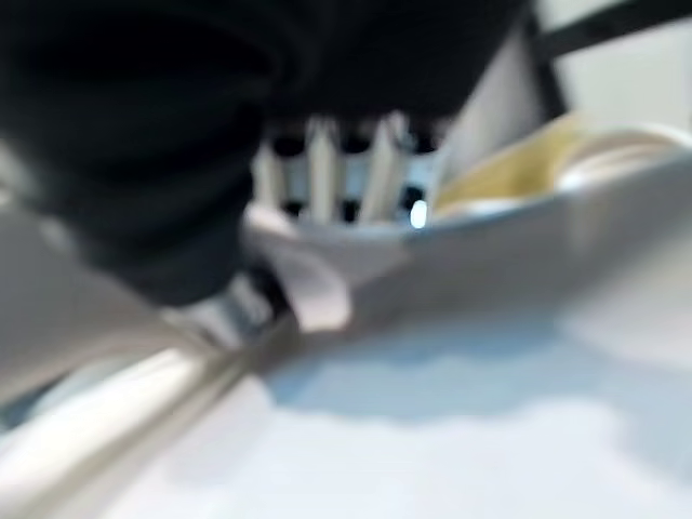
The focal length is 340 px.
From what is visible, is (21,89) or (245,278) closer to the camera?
(21,89)

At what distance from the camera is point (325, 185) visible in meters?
0.112

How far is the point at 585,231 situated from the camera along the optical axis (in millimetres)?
96

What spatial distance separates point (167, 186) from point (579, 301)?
0.106 meters

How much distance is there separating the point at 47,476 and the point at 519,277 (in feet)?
0.492

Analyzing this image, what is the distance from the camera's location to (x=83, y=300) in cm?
9.0

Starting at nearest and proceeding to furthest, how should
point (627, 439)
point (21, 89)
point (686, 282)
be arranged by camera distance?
1. point (21, 89)
2. point (627, 439)
3. point (686, 282)

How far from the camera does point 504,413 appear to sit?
0.247ft

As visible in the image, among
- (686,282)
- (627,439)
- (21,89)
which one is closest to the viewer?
(21,89)

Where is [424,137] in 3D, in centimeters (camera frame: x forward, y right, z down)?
(9.7, 2.7, -3.9)

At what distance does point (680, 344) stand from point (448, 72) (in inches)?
3.14

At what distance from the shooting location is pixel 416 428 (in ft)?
0.258

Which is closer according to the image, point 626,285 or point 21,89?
point 21,89

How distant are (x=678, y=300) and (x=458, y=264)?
0.168 ft

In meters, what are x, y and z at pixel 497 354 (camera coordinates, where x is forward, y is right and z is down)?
(0.090, 0.044, 0.021)

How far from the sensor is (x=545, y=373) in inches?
3.20

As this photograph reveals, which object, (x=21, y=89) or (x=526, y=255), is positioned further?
(x=526, y=255)

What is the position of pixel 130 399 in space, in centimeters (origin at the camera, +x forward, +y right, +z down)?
(11.3, -6.6, 4.1)

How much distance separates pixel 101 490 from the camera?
0.092 meters

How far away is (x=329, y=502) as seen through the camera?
0.071m

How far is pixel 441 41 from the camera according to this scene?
0.064 m

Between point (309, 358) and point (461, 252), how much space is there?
0.187 feet

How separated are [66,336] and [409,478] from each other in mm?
95
